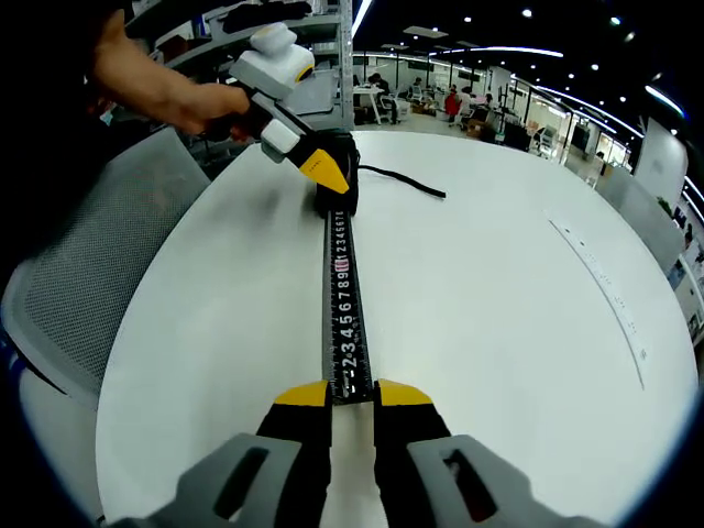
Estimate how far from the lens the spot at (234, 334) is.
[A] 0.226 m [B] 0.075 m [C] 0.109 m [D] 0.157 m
D
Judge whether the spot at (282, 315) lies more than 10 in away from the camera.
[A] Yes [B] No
B
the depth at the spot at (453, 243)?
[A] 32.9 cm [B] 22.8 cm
B
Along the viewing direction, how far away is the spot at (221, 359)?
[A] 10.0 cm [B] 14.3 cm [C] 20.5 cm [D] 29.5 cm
B
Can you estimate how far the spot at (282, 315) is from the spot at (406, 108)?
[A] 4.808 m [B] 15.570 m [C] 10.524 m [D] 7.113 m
A
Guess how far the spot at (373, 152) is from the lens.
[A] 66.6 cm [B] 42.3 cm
B
